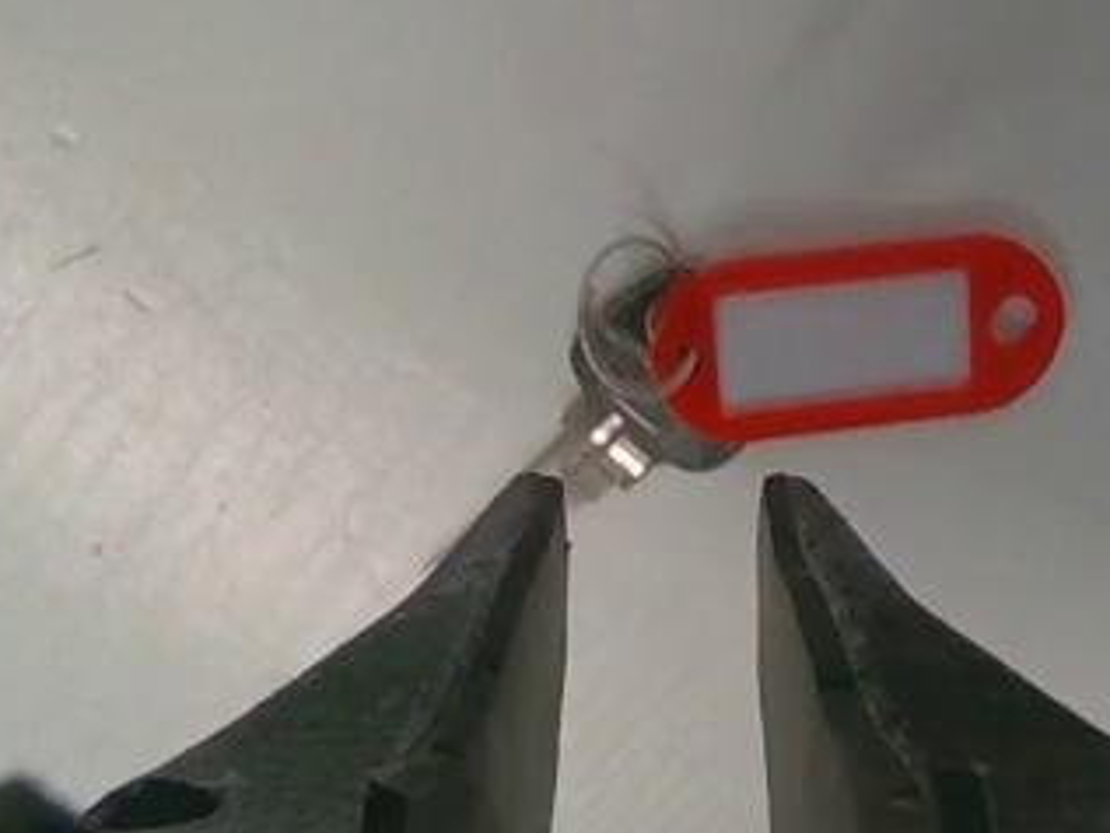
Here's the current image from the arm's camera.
Prompt: To correct an aim that landed on the red-tagged key at x=894, y=330 when the silver key at x=625, y=435 was the target, which way in the image should it move, right or left?
(a) right
(b) left
Response: b

Prompt: After rotating this photo by 360 degrees, is the red-tagged key at x=894, y=330 to the left or right of the silver key at x=625, y=435?
(a) left
(b) right
Response: b

